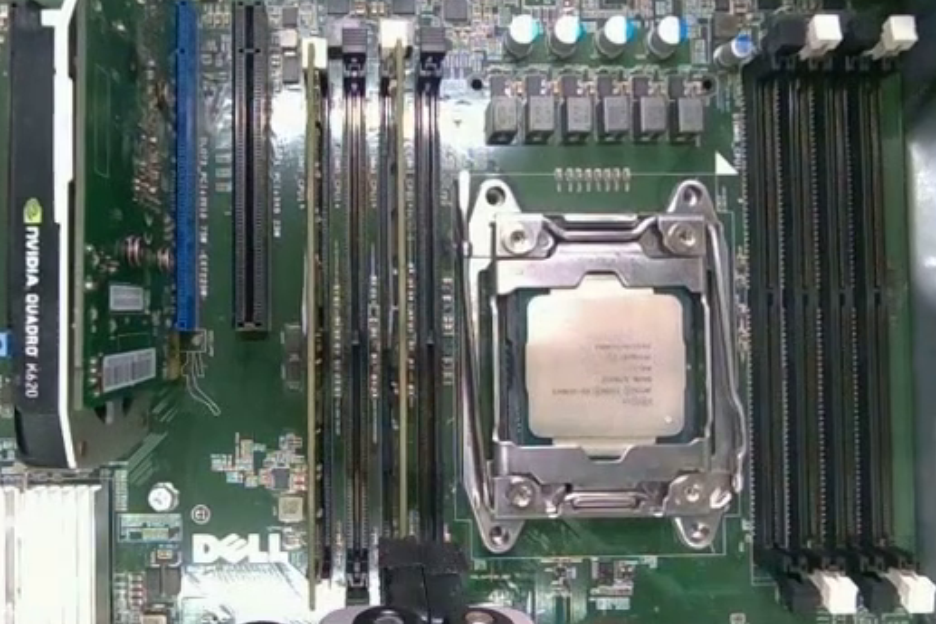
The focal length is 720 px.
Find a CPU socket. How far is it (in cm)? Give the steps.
Position in the image: (600, 387)
Endpoints: (601, 216), (603, 516)
Size in the image = √((603 − 601)² + (516 − 216)²) = 300 px
Actual size ≈ 8.2 cm
Depth = focal length × actual size ÷ size in the image = 720 × 8.2 ÷ 300 = 19.7 cm
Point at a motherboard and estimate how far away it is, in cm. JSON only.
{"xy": [277, 214], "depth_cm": 20.0}
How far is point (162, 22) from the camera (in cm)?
17.6
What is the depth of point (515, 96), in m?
0.201
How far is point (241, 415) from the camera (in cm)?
19.9
